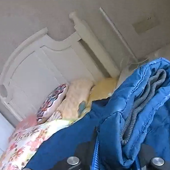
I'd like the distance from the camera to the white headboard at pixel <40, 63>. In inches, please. About 52.1 in
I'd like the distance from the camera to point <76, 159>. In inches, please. About 3.1 in
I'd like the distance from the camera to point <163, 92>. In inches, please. About 4.5 in
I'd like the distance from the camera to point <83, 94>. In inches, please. About 42.7 in
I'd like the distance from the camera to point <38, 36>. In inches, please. About 46.9 in
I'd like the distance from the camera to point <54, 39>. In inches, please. About 46.9 in
